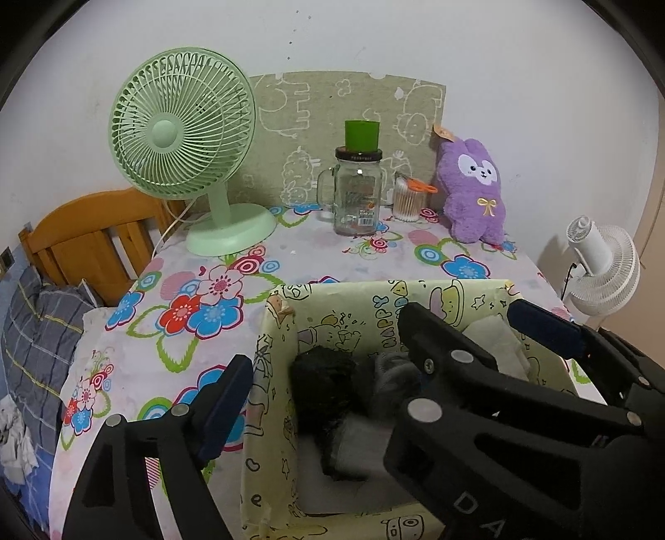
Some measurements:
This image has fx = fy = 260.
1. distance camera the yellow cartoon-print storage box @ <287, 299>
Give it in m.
0.170 metres or so.
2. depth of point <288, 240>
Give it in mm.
Around 406 millimetres.
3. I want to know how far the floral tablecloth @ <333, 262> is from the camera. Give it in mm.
The camera is 361 millimetres from the floral tablecloth @ <333, 262>.
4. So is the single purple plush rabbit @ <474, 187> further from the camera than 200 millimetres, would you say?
Yep.
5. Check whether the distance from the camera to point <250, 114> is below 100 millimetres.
Nope.
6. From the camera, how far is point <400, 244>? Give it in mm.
400 millimetres or so.
